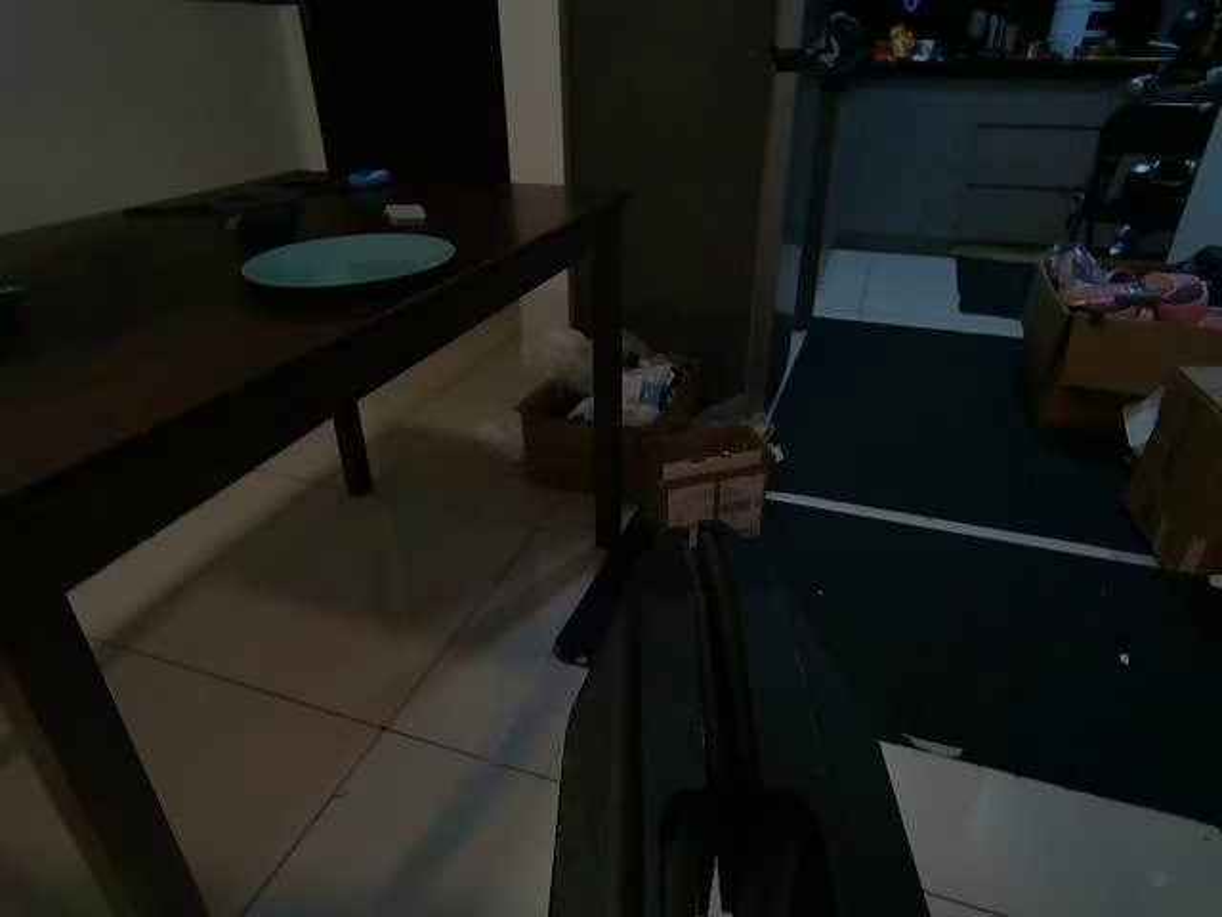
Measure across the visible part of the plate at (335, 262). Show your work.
Physical span ≈ 20.8 cm
Endpoints: (243, 274), (453, 248)
Span in the image = sqrt((453 - 243)^2 + (274 - 248)^2) = 212 px
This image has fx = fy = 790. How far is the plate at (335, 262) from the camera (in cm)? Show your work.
Depth = focal length * physical span / span in the image = 790 * 20.8 / 212 = 77.5 cm
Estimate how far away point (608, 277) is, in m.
1.24
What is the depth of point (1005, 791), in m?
1.01
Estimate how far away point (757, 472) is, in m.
1.44
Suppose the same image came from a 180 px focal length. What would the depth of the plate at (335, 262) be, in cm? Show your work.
Depth = focal length * physical span / span in the image = 180 * 20.8 / 212 = 17.7 cm
